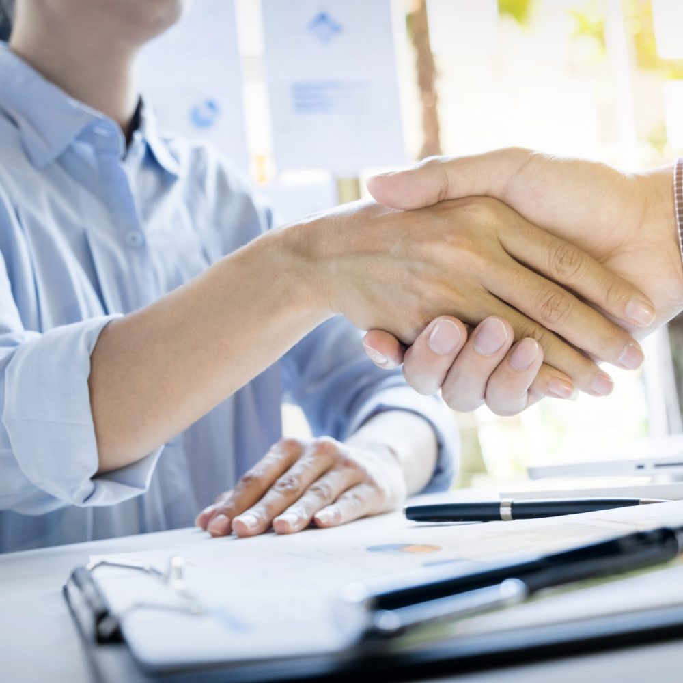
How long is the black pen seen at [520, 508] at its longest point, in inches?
5.4 inches.
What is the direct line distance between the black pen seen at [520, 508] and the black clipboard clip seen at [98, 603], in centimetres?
24.5 centimetres.
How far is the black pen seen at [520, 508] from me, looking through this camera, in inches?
24.9 inches.
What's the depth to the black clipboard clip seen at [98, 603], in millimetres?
477 millimetres.
